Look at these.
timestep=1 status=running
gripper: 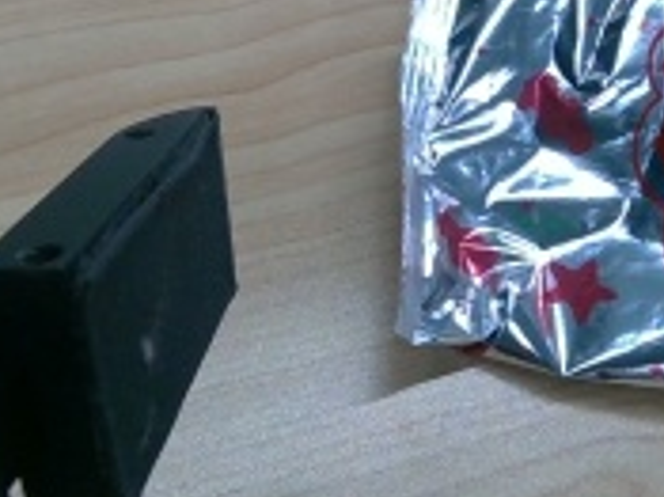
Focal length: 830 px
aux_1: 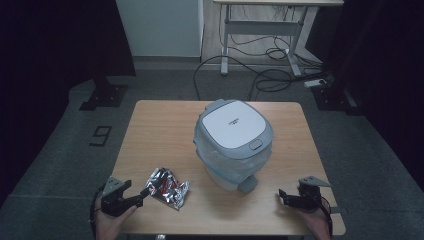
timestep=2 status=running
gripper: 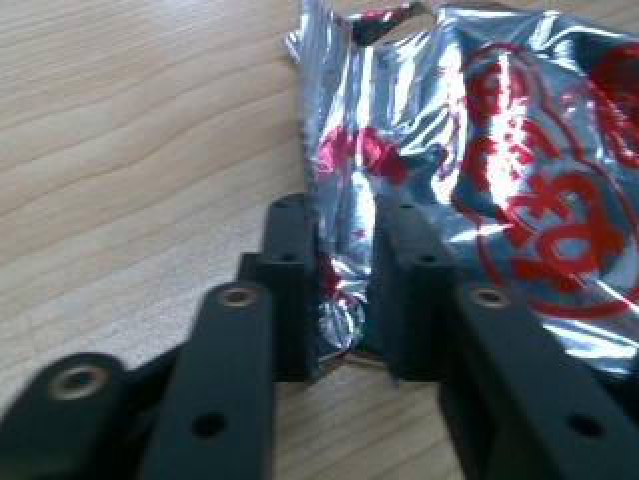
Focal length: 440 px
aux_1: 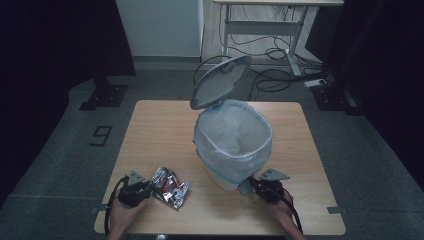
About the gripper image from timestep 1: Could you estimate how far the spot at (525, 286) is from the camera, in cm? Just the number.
16.4
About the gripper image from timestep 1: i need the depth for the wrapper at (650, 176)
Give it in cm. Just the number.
16.8
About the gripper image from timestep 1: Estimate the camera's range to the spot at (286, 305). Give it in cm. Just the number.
17.2
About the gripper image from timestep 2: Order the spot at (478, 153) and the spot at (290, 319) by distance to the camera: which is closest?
spot at (290, 319)
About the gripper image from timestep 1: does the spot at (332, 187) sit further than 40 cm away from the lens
no
